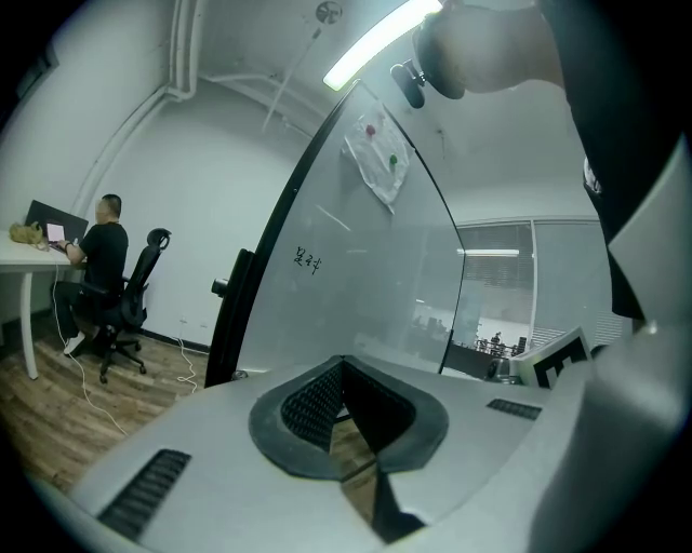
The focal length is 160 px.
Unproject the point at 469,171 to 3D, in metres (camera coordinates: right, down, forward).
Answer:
(1.704, -1.434, 1.654)

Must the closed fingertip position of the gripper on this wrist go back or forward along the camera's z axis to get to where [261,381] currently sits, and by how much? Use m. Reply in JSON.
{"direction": "back", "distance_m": 0.045}

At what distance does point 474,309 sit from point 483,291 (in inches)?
8.53

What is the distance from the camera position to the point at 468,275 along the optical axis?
4.851 ft

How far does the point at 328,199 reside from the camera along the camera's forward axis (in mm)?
267

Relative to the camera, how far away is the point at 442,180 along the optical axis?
1.932 metres

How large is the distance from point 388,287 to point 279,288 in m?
0.271

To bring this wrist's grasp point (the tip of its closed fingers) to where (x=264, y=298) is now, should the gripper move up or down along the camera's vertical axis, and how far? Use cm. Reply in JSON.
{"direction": "up", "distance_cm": 2.2}

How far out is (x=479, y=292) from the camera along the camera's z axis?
135.7 centimetres

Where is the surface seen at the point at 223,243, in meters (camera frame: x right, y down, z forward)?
(-1.379, -0.379, 1.596)

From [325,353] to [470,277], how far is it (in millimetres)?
1802

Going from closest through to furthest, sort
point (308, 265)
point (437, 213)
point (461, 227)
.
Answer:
point (308, 265) < point (437, 213) < point (461, 227)

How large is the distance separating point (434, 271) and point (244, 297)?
0.644 m

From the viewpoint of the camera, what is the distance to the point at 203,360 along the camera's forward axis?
1.444m

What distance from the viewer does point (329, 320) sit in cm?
29.1

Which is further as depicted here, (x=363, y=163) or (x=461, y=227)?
(x=461, y=227)

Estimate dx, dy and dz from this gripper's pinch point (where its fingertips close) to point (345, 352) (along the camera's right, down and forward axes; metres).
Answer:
(-0.005, 0.107, 0.214)

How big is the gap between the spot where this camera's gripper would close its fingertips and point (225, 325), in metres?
0.170

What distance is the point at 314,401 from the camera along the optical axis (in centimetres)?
6.8

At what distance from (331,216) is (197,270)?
1.976 m

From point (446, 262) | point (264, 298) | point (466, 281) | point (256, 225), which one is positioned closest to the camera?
point (264, 298)

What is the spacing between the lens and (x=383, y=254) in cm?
37.7

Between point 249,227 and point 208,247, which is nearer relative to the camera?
point 208,247

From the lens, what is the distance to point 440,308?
708mm

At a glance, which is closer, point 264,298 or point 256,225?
point 264,298

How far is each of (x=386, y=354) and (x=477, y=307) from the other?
1.495 metres

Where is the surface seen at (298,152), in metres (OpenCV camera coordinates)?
(-0.663, -1.825, 2.013)
